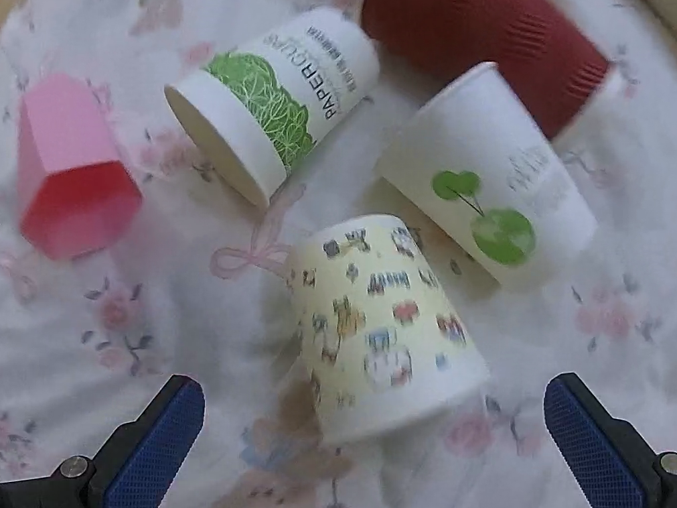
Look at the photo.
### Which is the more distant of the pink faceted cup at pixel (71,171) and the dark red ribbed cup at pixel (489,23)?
The dark red ribbed cup

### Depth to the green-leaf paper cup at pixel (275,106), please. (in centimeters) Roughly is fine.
15 centimeters

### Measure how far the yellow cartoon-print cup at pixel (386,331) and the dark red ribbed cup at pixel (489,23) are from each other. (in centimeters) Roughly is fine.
14 centimeters

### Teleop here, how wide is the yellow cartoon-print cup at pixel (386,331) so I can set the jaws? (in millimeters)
56 millimeters

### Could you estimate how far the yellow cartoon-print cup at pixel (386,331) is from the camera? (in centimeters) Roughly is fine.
13 centimeters

